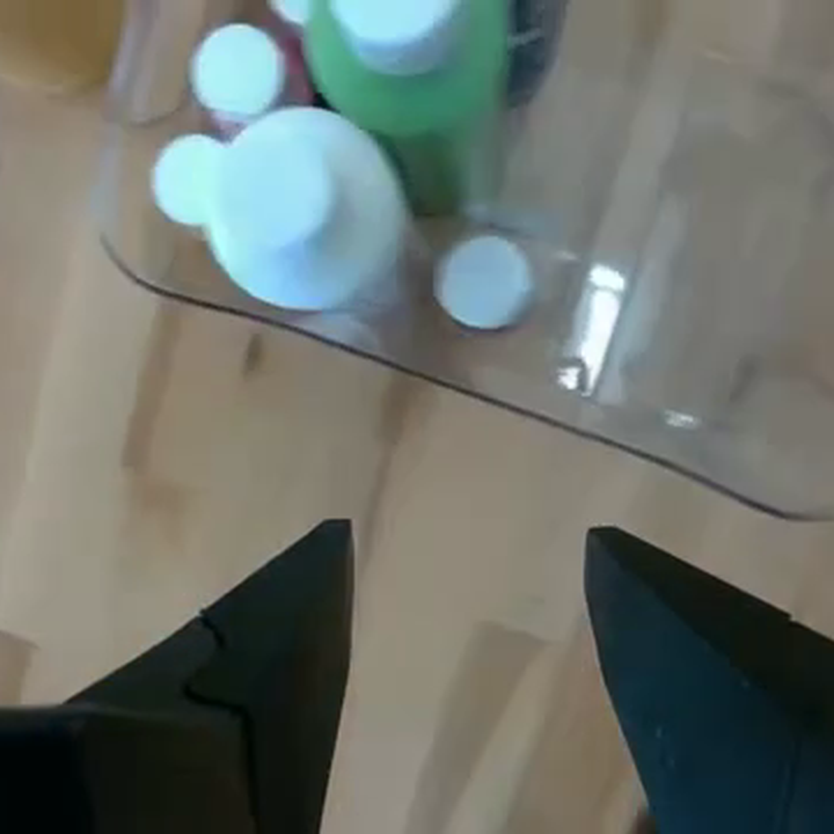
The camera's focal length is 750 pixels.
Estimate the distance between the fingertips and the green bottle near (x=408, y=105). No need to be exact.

It's 12 centimetres.

